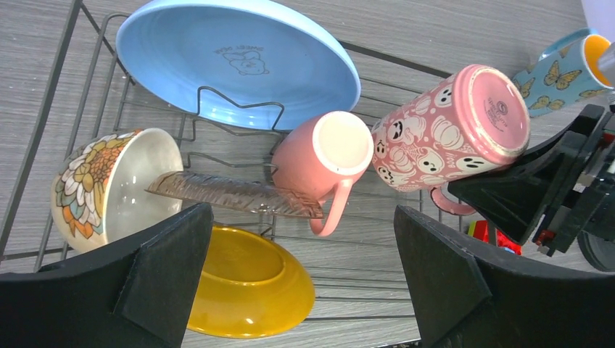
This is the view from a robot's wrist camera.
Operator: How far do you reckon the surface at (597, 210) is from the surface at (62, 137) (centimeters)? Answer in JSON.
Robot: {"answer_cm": 45.6}
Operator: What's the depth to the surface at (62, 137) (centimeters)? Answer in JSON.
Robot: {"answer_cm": 31.2}
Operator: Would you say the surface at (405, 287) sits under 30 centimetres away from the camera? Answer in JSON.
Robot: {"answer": false}
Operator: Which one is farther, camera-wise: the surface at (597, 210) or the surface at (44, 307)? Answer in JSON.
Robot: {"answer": "surface at (597, 210)"}
